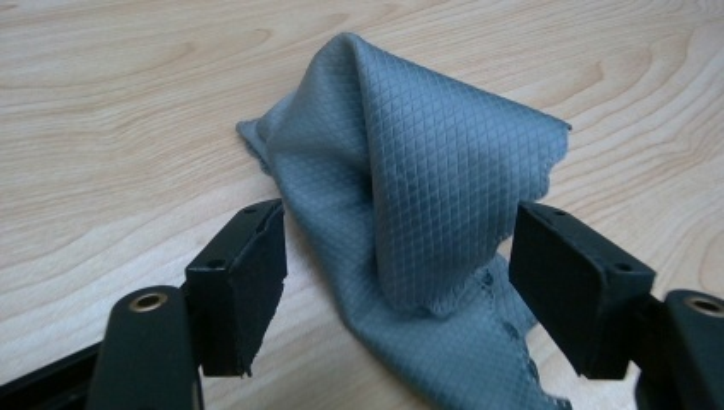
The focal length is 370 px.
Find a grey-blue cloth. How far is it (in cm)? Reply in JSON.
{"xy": [405, 158], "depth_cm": 11.0}
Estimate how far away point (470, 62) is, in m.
0.220
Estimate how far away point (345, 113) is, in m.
0.125
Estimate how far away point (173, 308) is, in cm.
6.3
